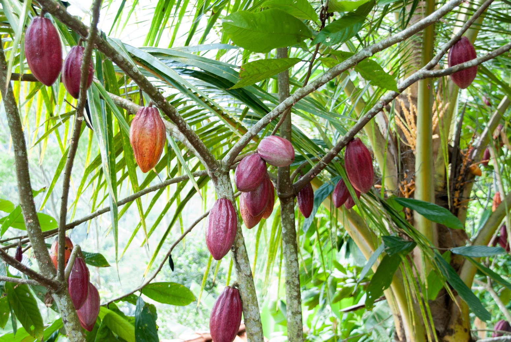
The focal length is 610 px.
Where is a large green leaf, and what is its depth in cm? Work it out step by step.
Location: (265, 29)
Endpoints: (223, 26), (309, 31)
Size in pixels = sqrt((309 - 223)**2 + (31 - 26)**2) = 86 px
Actual size ~ 23.2 cm
Distance = focal length * actual size / size in pixels = 610 * 23.2 / 86 = 164.6 cm
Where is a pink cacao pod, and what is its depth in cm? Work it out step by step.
Location: (43, 50)
Endpoints: (39, 16), (48, 86)
Size in pixels = sqrt((48 - 39)**2 + (86 - 16)**2) = 71 px
Actual size ~ 17.9 cm
Distance = focal length * actual size / size in pixels = 610 * 17.9 / 71 = 153.8 cm
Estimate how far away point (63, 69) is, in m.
1.59
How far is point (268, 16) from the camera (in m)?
1.60
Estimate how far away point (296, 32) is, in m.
1.66
